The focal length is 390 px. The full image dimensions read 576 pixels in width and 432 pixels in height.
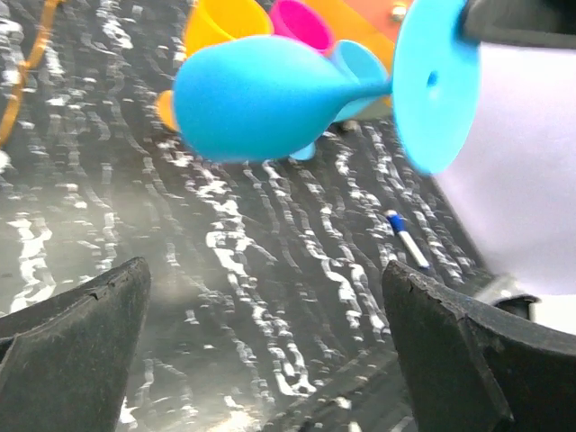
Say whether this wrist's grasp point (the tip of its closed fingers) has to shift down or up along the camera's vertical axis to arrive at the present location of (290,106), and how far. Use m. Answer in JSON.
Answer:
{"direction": "up", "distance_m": 0.080}

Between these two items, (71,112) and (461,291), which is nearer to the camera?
(71,112)

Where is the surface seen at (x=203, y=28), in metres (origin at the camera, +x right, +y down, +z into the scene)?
(-0.084, -0.187, 0.385)

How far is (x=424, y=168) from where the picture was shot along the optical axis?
177mm

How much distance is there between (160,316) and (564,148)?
70.9 cm

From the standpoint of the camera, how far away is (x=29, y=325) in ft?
0.261

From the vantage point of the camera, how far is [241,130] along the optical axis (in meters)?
0.235

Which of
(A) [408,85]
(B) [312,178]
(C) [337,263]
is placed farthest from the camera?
(B) [312,178]

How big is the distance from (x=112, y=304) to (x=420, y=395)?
0.093 m

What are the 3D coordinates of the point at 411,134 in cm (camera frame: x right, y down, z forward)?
(5.2, -3.4, 16.7)

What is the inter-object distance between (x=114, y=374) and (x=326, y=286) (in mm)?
426

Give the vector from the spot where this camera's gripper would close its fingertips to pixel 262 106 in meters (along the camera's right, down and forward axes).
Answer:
(-0.006, -0.081, 0.073)

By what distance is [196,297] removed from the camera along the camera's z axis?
0.416 metres

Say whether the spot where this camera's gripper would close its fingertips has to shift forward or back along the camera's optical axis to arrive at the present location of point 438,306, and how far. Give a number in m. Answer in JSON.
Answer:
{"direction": "back", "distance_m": 0.048}

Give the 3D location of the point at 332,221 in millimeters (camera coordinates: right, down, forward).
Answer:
(66, 9, 585)

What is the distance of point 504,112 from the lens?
2.425 ft

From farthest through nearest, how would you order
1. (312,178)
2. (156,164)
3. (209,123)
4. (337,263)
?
1. (312,178)
2. (337,263)
3. (156,164)
4. (209,123)

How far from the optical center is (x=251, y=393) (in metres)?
0.403

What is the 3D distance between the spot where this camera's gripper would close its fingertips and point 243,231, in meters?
0.342

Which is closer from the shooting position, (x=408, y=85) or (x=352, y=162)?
(x=408, y=85)

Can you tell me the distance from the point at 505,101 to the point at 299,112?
0.667 m

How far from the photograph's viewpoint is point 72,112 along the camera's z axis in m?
0.430

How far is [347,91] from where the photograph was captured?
8.12 inches

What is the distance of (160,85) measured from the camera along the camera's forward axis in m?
0.519

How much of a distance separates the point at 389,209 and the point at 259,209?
266 mm

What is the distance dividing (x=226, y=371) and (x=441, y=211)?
0.543 m

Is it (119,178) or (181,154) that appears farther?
(181,154)
